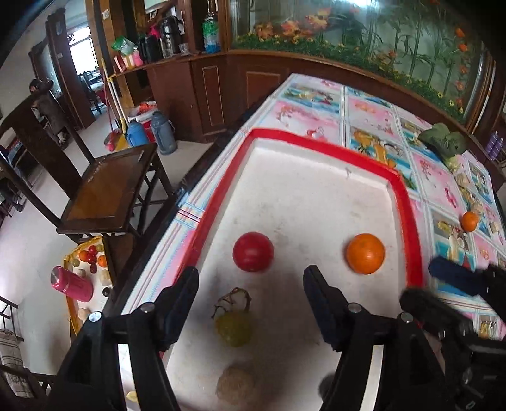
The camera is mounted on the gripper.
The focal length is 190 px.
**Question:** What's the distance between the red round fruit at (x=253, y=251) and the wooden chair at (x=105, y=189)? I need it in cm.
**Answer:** distance from the red round fruit at (x=253, y=251) to the wooden chair at (x=105, y=189) is roughly 70.9 centimetres

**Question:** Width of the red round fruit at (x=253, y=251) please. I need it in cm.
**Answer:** The span of the red round fruit at (x=253, y=251) from edge to edge is 3.1 centimetres.

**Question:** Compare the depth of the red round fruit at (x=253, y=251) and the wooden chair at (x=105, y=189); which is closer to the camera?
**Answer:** Of the red round fruit at (x=253, y=251) and the wooden chair at (x=105, y=189), the shallower in depth is the red round fruit.

